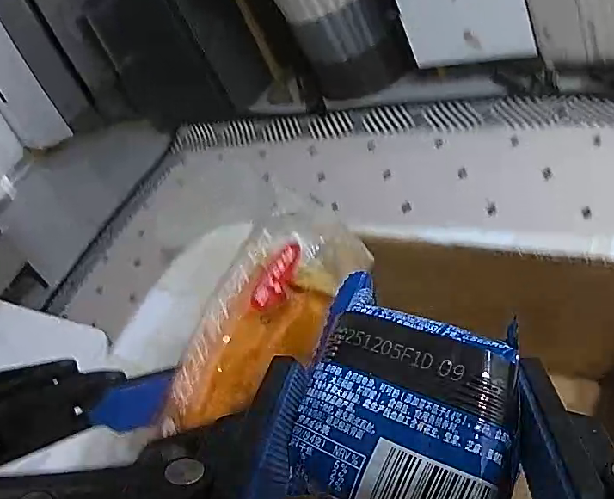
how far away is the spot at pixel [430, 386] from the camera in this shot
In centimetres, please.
I'd estimate 10.1 centimetres.

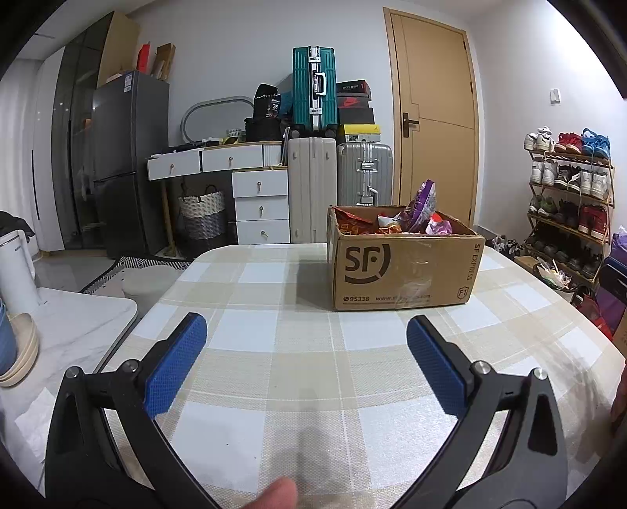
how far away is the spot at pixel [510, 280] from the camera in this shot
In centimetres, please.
I'd estimate 38.3 centimetres.

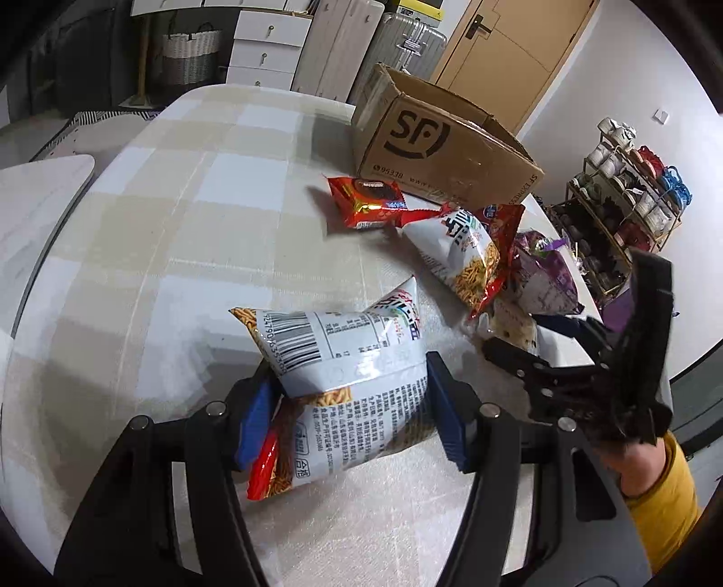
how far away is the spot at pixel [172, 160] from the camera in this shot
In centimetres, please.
I'd estimate 24.6 centimetres.

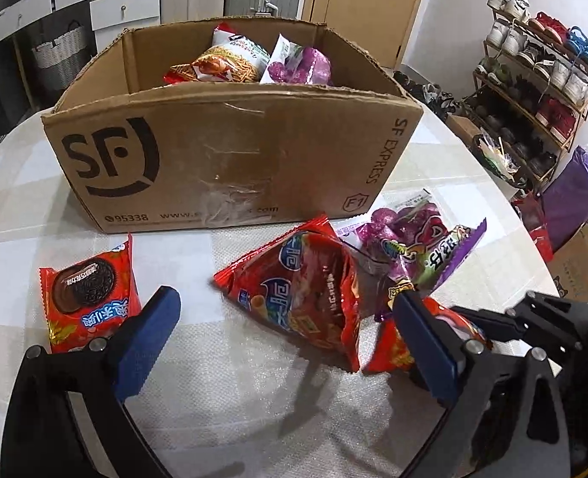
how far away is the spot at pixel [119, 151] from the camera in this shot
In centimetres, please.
I'd estimate 12.8 centimetres.

